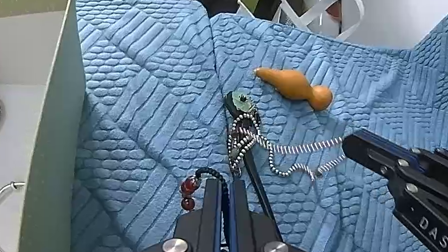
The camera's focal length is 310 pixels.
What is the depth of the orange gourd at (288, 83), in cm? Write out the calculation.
Actual span ≈ 8.7 cm
Opposite edges: (255, 70), (332, 100)
Span in pixels = √((332 − 255)² + (100 − 70)²) = 83 px
Depth = focal length × actual span / span in pixels = 310 × 8.7 / 83 = 32.5 cm
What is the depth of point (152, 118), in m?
0.26
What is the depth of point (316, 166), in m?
0.28
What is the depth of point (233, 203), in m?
0.10
